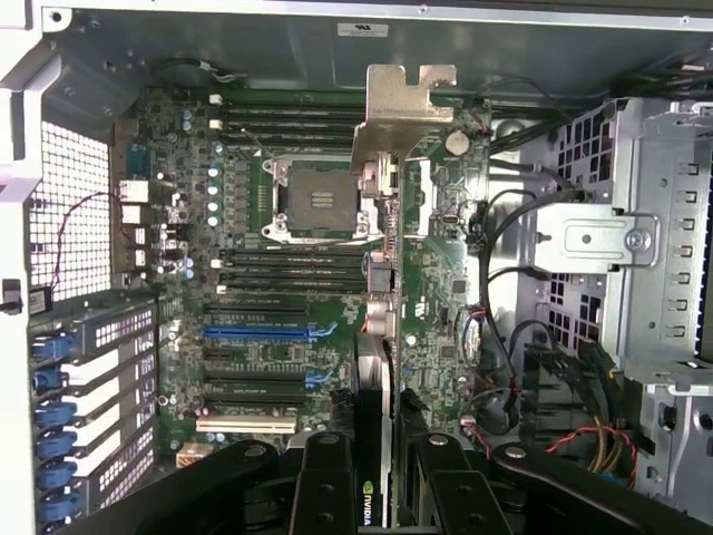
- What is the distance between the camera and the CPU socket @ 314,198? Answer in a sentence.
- The CPU socket @ 314,198 lies at roughly 14.7 inches from the camera.
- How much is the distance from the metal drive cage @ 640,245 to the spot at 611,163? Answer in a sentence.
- The actual distance between the metal drive cage @ 640,245 and the spot at 611,163 is close to 2.4 inches.
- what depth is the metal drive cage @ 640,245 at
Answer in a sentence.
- The camera's distance to the metal drive cage @ 640,245 comes out to 11.9 inches.
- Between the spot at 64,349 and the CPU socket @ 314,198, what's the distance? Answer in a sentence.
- distance from the spot at 64,349 to the CPU socket @ 314,198 is roughly 8.3 inches
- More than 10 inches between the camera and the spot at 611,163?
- yes
